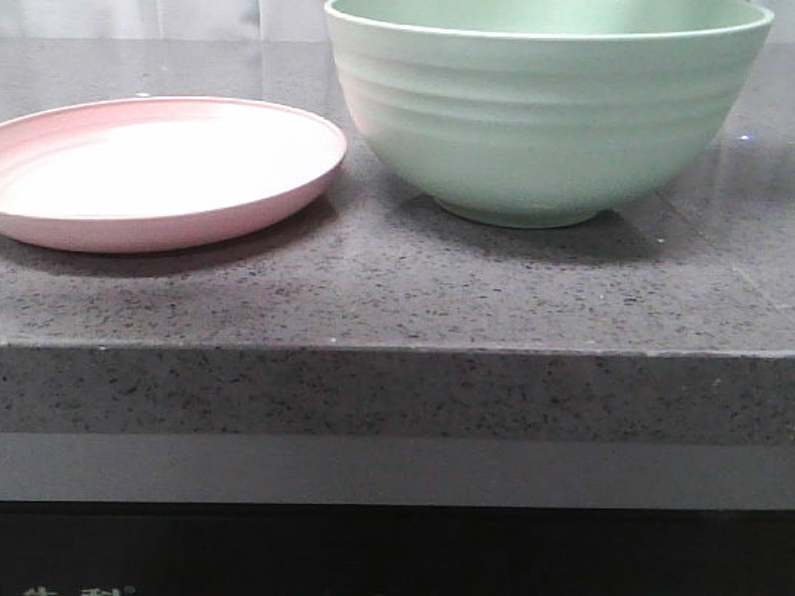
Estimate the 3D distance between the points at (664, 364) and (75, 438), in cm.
22.8
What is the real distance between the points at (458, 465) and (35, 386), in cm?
16.7
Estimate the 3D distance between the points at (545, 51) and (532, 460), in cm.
16.1
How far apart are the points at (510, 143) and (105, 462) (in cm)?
20.8
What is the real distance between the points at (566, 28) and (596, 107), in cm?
18.3
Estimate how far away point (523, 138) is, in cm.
27.4
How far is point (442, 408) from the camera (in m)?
0.26
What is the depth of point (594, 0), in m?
0.41
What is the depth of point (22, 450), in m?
0.29
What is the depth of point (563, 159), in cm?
27.8
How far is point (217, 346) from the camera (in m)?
0.25
